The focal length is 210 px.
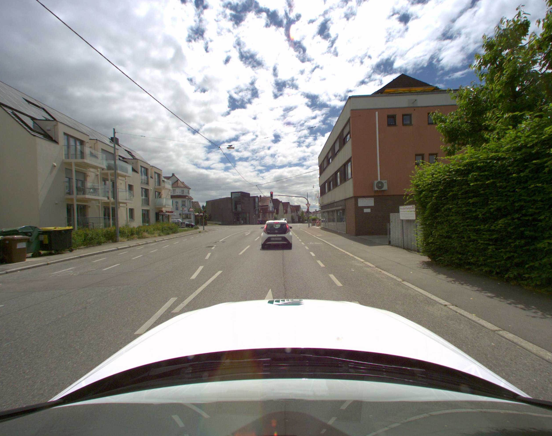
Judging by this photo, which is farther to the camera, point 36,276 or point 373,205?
point 373,205

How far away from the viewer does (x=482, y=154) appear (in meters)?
4.31

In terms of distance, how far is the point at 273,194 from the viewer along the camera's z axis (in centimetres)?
3670

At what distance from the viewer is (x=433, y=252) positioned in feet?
20.5

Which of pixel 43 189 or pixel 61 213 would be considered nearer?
pixel 43 189

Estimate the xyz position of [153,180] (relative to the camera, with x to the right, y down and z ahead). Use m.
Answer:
(-17.30, -5.19, 30.84)

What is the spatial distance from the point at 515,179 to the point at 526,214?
666mm

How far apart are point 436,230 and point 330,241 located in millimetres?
8190

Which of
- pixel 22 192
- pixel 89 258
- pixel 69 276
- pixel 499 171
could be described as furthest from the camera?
pixel 22 192

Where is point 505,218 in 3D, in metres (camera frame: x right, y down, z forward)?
(4.48, 0.01, 4.02)

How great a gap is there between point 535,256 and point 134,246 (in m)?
17.9

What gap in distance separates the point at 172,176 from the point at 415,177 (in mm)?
61389

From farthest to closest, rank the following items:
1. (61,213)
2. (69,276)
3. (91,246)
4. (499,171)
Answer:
(61,213), (91,246), (69,276), (499,171)

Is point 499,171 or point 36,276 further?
point 36,276

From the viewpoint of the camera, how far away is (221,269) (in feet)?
21.8

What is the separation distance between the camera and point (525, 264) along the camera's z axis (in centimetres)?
373

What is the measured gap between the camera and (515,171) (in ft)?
12.7

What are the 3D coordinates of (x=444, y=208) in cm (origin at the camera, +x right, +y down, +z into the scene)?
(459, -24, 568)

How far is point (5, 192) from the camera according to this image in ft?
49.0

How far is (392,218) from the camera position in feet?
34.9

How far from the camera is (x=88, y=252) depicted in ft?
38.2

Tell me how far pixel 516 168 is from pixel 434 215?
240 cm

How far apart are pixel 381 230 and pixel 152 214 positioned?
2903 centimetres
